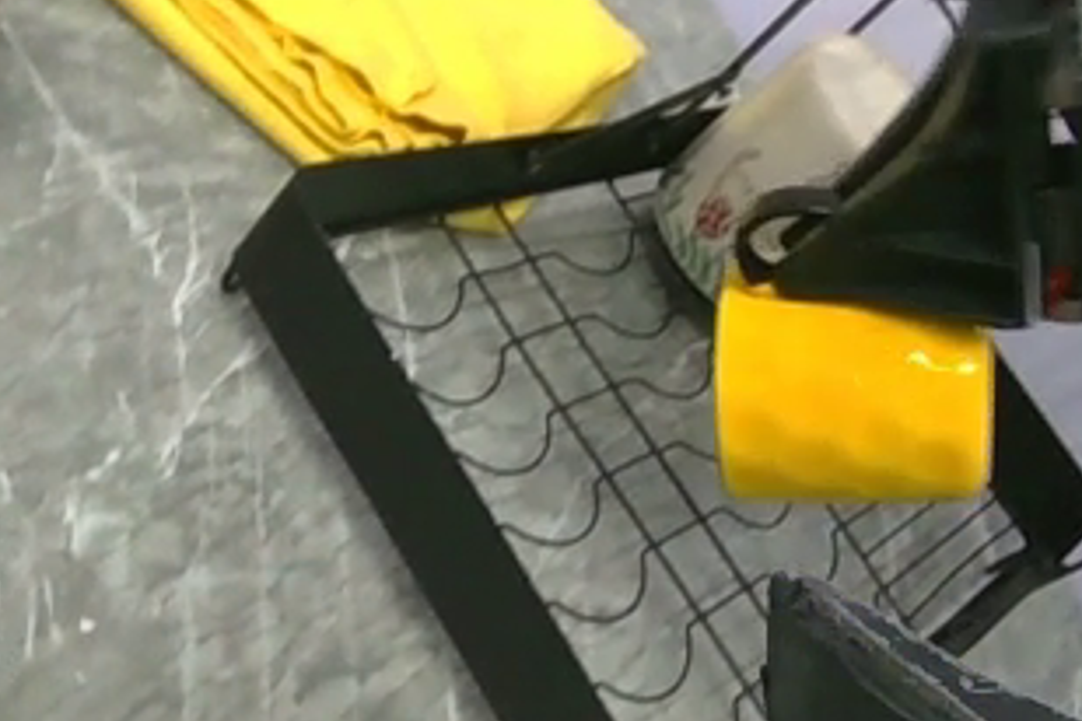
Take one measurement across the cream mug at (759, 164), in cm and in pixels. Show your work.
Real size ≈ 13.5 cm
Opposite edges: (671, 248), (877, 53)
Apparent size = √((877 − 671)² + (248 − 53)²) = 284 px
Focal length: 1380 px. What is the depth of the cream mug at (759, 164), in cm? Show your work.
Distance from the camera = focal length × real size / apparent size = 1380 × 13.5 / 284 = 65.6 cm
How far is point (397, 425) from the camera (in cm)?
47.8
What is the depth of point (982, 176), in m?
0.388
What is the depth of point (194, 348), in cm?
52.6
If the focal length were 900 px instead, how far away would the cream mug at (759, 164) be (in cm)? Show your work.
Distance from the camera = focal length × real size / apparent size = 900 × 13.5 / 284 = 42.8 cm
